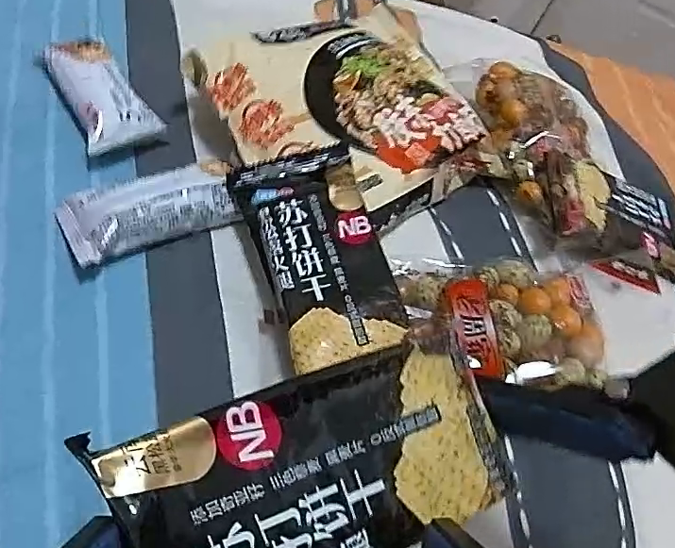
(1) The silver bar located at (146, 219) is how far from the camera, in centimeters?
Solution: Approx. 31.6 centimeters.
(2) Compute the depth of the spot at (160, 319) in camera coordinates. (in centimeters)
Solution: Approx. 31.1 centimeters.
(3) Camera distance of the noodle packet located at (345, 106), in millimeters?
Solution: Approx. 375 millimeters.
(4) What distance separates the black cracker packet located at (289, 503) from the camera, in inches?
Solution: Approx. 6.6 inches.
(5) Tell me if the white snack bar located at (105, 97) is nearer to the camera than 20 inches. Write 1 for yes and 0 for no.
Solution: 1
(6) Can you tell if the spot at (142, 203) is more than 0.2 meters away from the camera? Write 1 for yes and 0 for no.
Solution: 1
